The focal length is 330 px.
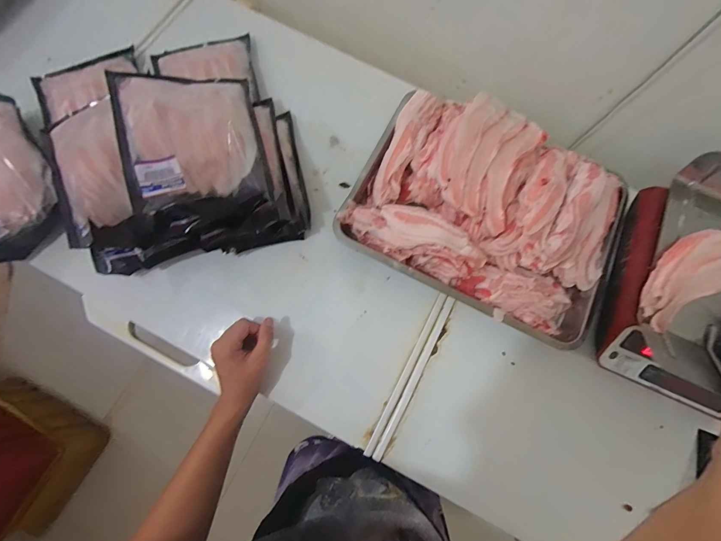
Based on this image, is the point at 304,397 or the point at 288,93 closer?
the point at 304,397

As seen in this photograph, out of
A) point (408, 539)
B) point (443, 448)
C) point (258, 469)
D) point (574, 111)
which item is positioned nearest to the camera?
point (408, 539)

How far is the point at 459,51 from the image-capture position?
0.651 meters

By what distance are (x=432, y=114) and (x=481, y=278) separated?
11.64 inches

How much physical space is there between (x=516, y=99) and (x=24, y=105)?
35.61 inches

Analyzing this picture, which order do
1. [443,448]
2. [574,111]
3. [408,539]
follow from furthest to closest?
[574,111], [443,448], [408,539]

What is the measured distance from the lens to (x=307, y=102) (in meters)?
0.647

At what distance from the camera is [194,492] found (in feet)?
1.435

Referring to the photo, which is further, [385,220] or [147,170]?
[385,220]

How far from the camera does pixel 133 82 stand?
0.489 m

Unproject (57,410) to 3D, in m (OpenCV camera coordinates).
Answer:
(-1.141, 0.529, 1.283)

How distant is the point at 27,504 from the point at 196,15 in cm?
156.7

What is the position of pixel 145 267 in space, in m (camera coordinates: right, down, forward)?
(-0.346, -0.005, 0.546)

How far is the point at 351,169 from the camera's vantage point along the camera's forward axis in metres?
0.628

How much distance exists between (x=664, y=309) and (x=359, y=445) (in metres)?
0.482

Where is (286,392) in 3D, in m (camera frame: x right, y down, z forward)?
(-0.117, 0.194, 0.531)

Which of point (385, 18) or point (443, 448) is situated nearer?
point (443, 448)

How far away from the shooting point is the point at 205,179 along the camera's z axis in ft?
1.530

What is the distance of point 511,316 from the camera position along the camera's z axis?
542mm

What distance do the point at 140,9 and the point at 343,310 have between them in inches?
36.34

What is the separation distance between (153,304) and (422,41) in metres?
0.677

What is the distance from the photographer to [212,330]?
0.573 m

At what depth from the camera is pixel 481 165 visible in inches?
20.59
